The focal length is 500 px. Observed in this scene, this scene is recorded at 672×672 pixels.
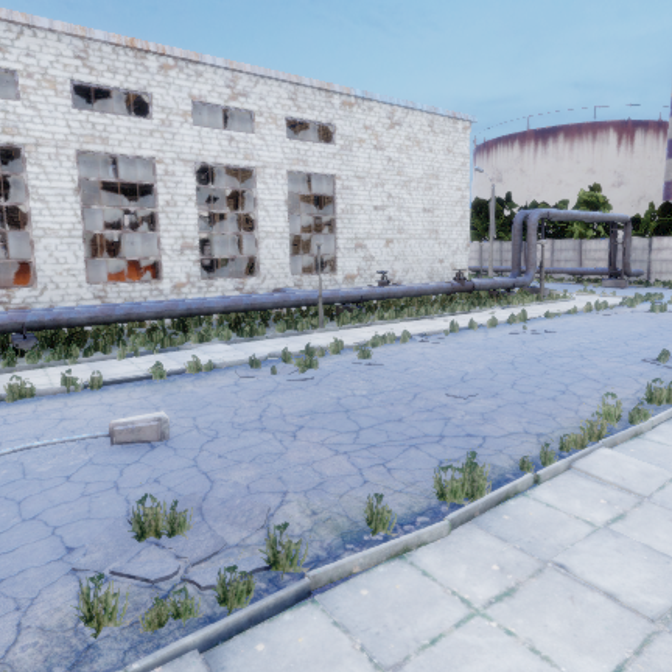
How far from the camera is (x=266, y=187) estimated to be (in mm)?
23598

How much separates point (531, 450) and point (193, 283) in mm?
17991

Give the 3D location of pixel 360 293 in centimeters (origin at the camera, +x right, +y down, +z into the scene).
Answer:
(113, -195, 2196)

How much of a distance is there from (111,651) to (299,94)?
80.1 feet

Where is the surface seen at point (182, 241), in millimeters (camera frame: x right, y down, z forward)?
(-6566, -4135, 21812)

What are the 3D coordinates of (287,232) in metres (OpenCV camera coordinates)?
(-2.35, -5.16, 24.50)

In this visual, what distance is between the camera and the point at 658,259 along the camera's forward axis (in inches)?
1494

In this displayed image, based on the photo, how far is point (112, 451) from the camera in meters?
7.90

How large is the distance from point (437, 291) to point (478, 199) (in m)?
32.9

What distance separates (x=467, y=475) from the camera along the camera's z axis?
6024 mm

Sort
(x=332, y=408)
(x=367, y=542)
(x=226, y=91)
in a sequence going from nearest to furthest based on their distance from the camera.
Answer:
1. (x=367, y=542)
2. (x=332, y=408)
3. (x=226, y=91)

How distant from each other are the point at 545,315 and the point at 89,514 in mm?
19086

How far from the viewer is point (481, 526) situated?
214 inches

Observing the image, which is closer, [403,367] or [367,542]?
[367,542]

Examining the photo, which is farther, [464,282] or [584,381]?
[464,282]

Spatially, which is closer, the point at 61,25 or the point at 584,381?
the point at 584,381

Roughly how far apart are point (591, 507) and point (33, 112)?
2124 cm

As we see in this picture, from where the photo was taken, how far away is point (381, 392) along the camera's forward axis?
10.6 meters

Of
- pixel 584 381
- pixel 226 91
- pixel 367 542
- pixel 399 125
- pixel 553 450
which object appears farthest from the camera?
pixel 399 125

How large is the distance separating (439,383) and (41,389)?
8.61 metres

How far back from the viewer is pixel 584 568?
15.2ft

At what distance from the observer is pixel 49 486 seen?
22.4ft

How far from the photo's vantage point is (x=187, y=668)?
3.71 meters
